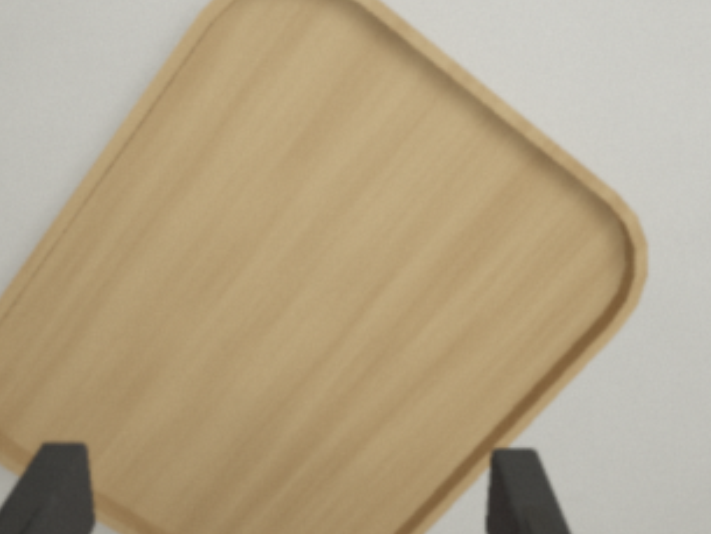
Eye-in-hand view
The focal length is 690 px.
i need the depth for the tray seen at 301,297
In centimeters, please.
~22.2 centimeters.
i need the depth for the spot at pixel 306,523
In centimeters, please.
~25.6 centimeters.
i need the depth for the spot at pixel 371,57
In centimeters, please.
~19.3 centimeters.
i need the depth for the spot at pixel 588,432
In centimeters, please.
~25.2 centimeters.
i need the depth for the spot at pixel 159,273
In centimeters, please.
~21.6 centimeters.
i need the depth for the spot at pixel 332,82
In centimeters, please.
~19.6 centimeters.
